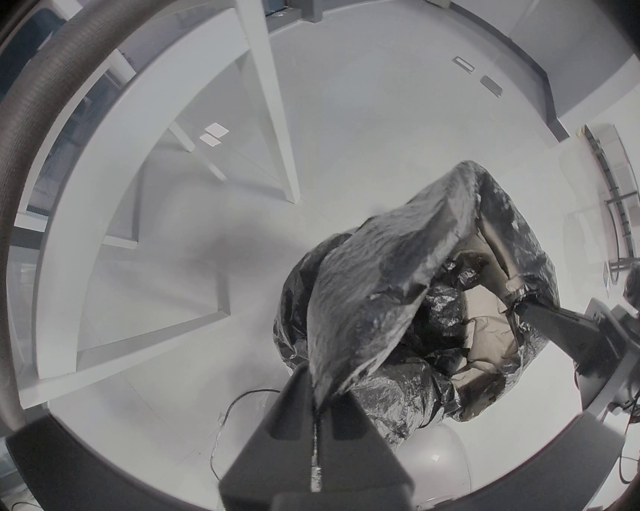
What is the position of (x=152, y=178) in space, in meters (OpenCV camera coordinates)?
(-0.514, -0.246, 0.452)

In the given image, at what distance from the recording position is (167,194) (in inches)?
17.65

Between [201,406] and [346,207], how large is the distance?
659 millimetres

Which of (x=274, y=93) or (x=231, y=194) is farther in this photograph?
(x=231, y=194)

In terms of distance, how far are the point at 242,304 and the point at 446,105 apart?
35.95 inches

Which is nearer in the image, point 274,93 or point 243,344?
point 274,93

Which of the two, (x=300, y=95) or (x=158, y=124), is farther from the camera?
(x=300, y=95)

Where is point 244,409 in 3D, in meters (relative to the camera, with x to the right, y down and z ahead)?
(-0.192, 0.396, 0.390)

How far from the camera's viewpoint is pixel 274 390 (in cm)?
40.0

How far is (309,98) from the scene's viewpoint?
497mm

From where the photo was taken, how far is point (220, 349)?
40.8 centimetres

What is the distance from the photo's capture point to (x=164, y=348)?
0.667 feet

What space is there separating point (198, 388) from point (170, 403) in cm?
14.1

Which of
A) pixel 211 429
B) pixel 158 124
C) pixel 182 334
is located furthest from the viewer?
pixel 211 429

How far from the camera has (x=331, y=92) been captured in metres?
0.502

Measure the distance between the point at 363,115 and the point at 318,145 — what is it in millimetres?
181

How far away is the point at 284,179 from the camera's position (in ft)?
1.136

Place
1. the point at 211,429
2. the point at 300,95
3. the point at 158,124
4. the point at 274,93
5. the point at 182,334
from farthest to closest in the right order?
1. the point at 300,95
2. the point at 211,429
3. the point at 182,334
4. the point at 274,93
5. the point at 158,124

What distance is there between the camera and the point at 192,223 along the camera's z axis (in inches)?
17.37

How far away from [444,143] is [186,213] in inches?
30.50

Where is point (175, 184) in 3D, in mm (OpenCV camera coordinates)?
(-408, -209, 452)

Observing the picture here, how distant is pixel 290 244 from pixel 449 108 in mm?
731

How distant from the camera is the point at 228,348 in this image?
0.409 m
